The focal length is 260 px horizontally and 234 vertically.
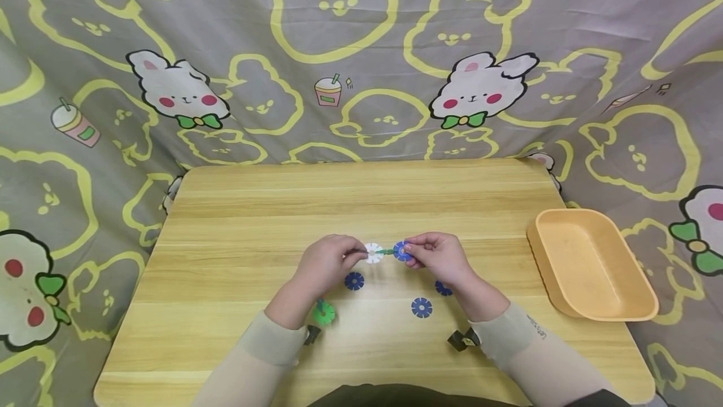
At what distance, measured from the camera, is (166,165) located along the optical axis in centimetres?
67.7

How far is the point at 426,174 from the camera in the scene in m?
0.718

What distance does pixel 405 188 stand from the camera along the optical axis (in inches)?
27.20

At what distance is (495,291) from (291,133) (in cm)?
56.0

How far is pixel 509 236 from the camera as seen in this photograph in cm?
60.8

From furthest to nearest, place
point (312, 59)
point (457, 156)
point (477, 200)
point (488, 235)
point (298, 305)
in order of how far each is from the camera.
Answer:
1. point (457, 156)
2. point (477, 200)
3. point (488, 235)
4. point (312, 59)
5. point (298, 305)

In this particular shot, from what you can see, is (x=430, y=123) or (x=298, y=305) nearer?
(x=298, y=305)

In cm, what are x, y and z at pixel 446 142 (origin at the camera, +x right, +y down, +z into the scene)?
(22.3, -18.1, 69.3)

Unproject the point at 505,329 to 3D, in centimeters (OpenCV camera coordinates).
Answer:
(20.5, 19.9, 37.5)

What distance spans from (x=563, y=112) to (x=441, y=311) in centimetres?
53.6

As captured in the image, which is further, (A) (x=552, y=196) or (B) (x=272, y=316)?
(A) (x=552, y=196)

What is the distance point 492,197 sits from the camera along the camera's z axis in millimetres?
673

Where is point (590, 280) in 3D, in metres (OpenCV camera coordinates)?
(0.461, 0.171, 0.529)

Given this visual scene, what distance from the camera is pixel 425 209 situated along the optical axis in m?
0.659

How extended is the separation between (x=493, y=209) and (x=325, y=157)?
462 mm

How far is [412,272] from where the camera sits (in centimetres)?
58.1

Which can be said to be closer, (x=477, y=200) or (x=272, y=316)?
(x=272, y=316)

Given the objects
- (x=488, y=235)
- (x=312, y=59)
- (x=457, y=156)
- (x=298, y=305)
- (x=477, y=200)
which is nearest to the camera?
(x=298, y=305)

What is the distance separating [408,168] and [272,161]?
0.380m

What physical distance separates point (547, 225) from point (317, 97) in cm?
57.2

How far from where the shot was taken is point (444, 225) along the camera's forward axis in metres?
0.632

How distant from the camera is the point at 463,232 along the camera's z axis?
0.618 m

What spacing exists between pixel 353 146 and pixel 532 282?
538 millimetres
